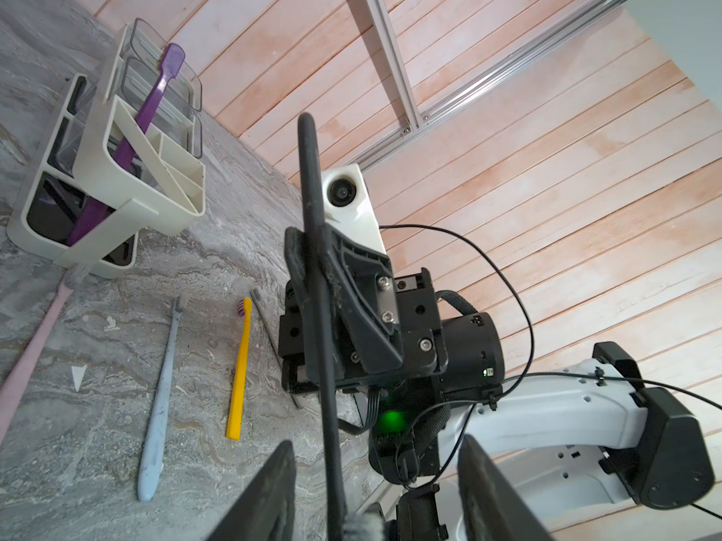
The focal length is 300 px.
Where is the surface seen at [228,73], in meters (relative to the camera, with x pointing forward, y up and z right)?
(0.599, 0.351, -0.250)

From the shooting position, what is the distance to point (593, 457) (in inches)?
11.47

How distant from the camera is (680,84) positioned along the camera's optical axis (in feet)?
2.135

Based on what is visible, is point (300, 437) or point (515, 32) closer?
point (300, 437)

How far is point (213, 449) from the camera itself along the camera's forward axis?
1.009 feet

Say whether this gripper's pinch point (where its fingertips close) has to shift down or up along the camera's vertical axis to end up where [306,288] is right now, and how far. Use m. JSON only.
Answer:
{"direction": "up", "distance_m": 0.045}

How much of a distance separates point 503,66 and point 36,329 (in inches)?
38.98

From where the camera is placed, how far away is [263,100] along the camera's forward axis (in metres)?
0.665

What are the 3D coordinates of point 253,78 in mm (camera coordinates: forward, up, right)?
(621, 356, -210)

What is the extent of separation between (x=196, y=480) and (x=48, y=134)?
1.087ft

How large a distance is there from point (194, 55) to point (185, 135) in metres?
0.344

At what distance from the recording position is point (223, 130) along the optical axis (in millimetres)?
625

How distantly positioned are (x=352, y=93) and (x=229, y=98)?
27.2 centimetres

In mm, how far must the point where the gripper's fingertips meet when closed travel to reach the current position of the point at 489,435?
217

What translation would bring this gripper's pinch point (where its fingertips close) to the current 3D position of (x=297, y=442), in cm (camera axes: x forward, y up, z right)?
(32.0, -16.6, -9.0)

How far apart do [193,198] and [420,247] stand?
60.9 centimetres

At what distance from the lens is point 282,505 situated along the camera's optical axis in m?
0.078

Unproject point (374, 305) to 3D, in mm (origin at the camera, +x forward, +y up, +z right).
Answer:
(165, -18, 8)

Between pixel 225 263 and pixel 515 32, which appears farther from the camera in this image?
pixel 515 32

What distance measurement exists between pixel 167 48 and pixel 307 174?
0.211m

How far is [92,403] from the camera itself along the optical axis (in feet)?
0.795

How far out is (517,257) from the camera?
2.326ft

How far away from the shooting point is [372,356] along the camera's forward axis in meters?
0.151

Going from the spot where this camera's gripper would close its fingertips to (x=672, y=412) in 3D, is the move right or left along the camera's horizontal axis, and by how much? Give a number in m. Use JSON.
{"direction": "right", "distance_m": 0.248}

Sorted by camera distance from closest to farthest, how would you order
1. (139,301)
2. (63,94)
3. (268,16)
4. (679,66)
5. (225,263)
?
(139,301) → (63,94) → (225,263) → (268,16) → (679,66)

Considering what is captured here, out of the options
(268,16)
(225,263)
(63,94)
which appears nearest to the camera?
(63,94)

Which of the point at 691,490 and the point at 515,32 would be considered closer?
the point at 691,490
